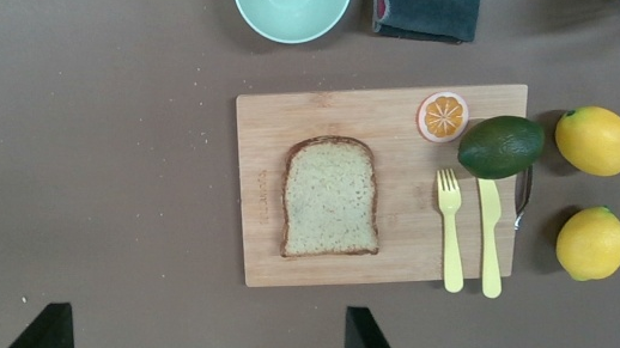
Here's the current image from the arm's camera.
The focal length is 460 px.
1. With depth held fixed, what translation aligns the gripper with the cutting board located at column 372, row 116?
16.1cm right, 5.4cm up
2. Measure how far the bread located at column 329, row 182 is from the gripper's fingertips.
38.8cm
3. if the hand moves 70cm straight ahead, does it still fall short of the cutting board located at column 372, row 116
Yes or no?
no
